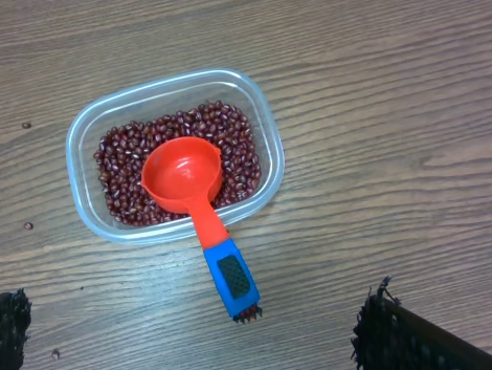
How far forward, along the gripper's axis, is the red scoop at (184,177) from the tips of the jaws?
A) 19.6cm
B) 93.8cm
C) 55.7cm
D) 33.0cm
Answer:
A
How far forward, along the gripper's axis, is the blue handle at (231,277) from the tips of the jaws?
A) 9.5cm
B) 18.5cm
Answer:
A
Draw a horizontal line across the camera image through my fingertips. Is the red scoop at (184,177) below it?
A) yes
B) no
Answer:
B
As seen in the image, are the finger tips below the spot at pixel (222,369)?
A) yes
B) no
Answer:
B
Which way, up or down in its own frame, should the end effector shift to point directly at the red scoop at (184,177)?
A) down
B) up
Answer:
A
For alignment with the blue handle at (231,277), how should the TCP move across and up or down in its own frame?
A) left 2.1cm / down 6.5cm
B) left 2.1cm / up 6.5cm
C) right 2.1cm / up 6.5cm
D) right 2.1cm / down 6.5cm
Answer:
D
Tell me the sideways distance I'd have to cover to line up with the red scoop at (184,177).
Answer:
Left 1.2cm
